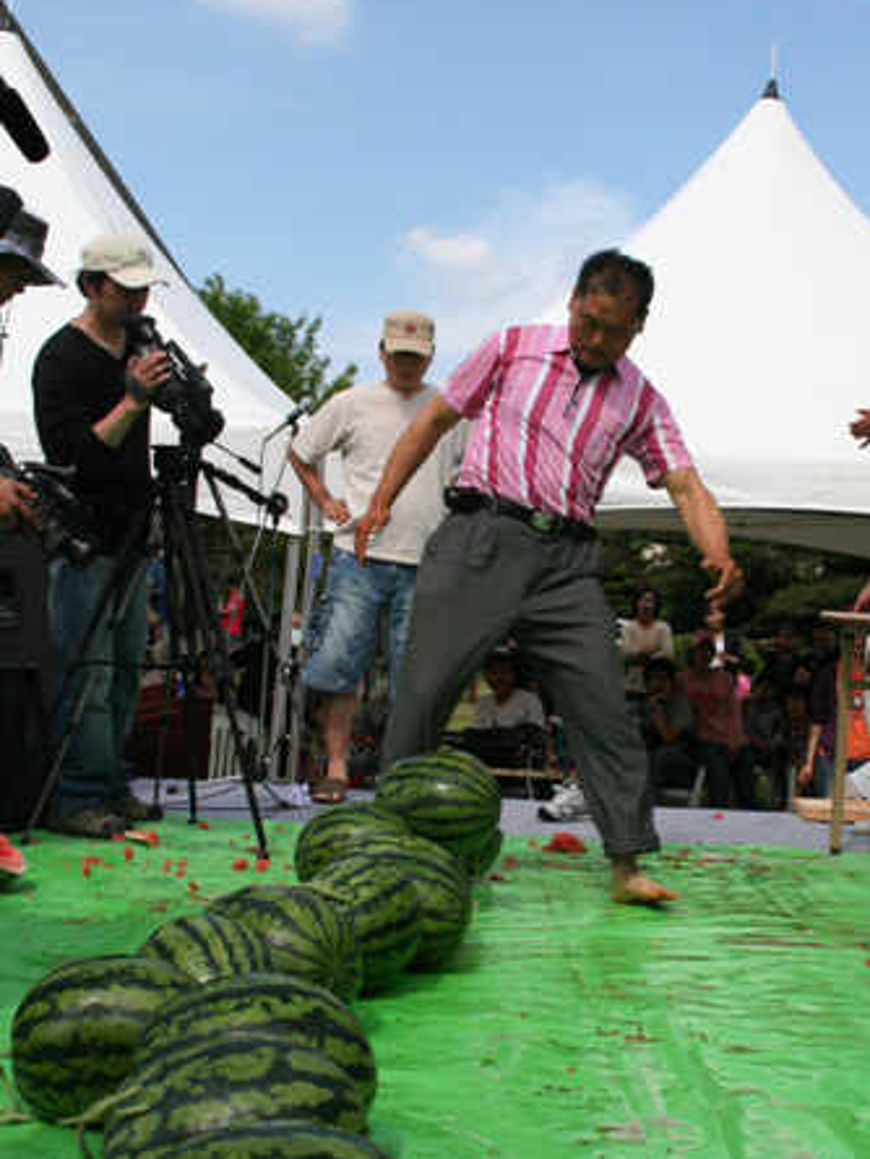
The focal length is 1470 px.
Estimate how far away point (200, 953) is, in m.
2.49
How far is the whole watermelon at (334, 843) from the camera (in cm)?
370.7
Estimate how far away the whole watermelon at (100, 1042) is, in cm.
219.5
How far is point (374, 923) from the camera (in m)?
3.04
